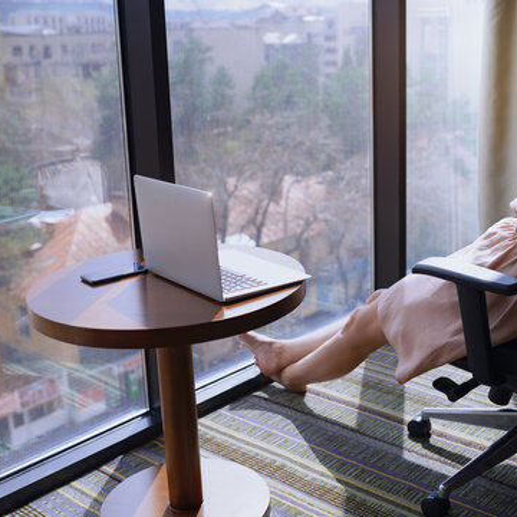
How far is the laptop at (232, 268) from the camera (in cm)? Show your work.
Edge pixels: (136, 202), (309, 278)
True size ≈ 39.7 cm
Size in pixels = √((309 − 136)² + (278 − 202)²) = 189 px
Focal length ≈ 820 px
Distance from the camera = focal length × true size / size in pixels = 820 × 39.7 / 189 = 172.2 cm
